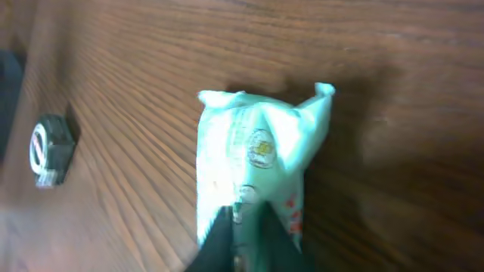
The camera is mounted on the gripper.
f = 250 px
Q: how much do we translate the arm in the plane at right angles to the fingers to target the light green snack packet
In mm, please.
A: Right 6 mm; up 29 mm
Q: How far off is the small dark green square pack from the hand's fingertips (mm)?
A: Approximately 260 mm
